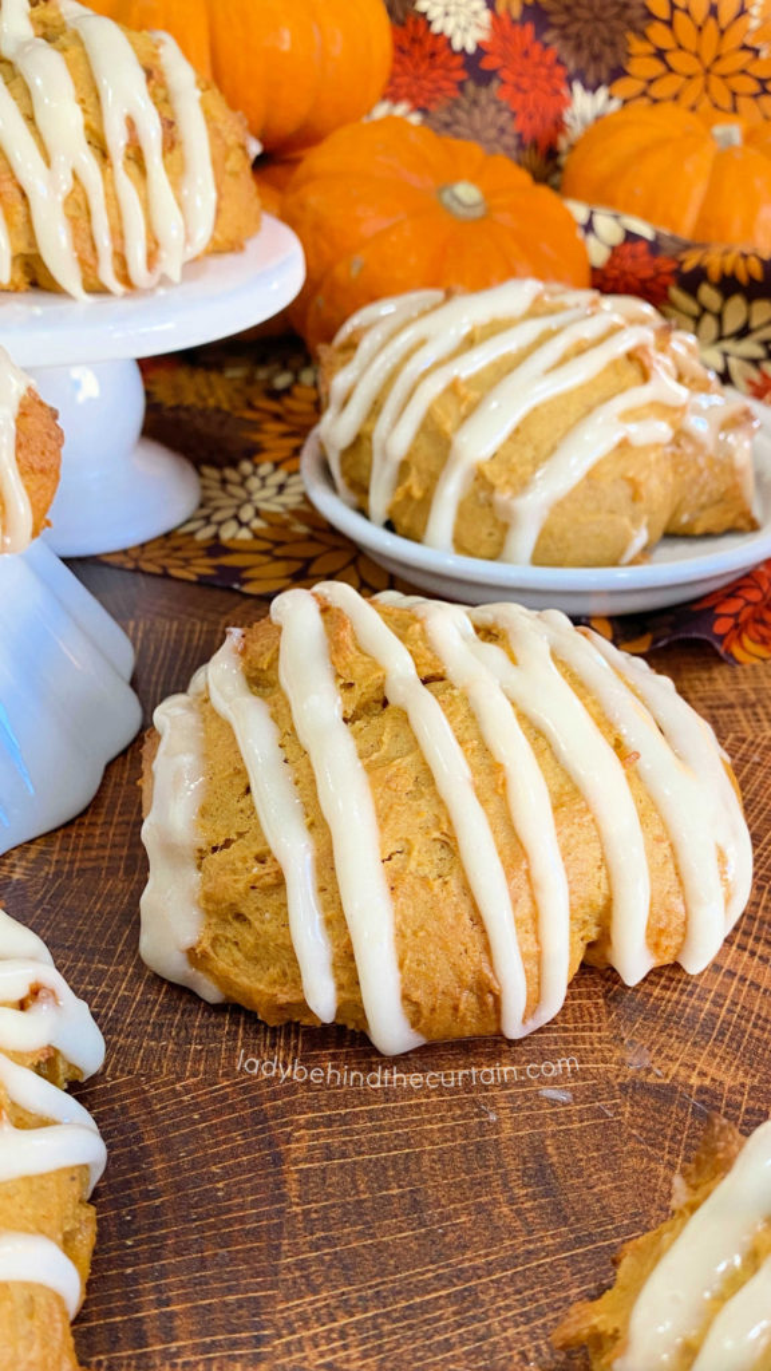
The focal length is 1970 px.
<question>In this picture, how far from the camera is the orange pumpkin near (416,222)?
(A) 71cm
(B) 188cm
(C) 115cm
(D) 44cm</question>
<answer>(D)</answer>
<question>Am I right that the cake stand pedestal base near (111,462) is closer to the camera than point (540,932), or not?
(A) Yes
(B) No</question>
<answer>(B)</answer>
<question>Range to point (378,378)?
(A) 66cm
(B) 37cm</question>
<answer>(B)</answer>
<question>What distance is point (679,1065) from the camera at?
(A) 29cm
(B) 42cm</question>
<answer>(A)</answer>
<question>At what distance from the camera does the golden brown cookie crust near (407,853) appear?
(A) 45cm
(B) 29cm</question>
<answer>(B)</answer>
<question>what is distance of point (427,995) to the camera
(A) 14cm
(B) 28cm
(C) 3cm
(D) 7cm</question>
<answer>(B)</answer>
<question>I'd like to know the distance between the orange pumpkin near (416,222) and the cake stand pedestal base near (111,462).
(A) 13cm
(B) 5cm
(C) 9cm
(D) 7cm</question>
<answer>(C)</answer>
